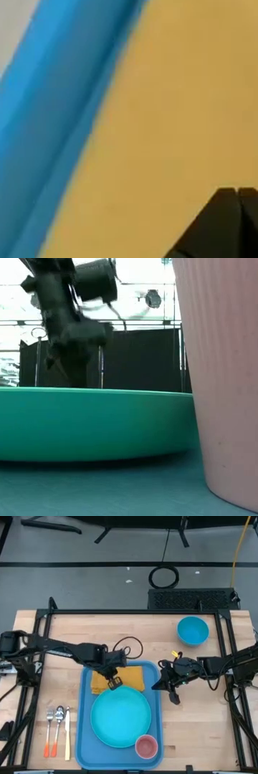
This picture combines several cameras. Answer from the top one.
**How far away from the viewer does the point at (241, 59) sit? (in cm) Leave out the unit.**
14.5

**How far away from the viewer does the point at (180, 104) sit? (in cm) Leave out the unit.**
14.8

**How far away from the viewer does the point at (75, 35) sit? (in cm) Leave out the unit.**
13.5

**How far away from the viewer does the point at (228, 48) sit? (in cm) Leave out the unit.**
14.5

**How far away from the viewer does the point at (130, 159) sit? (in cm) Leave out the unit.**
15.0

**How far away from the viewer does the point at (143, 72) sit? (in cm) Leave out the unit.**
14.8

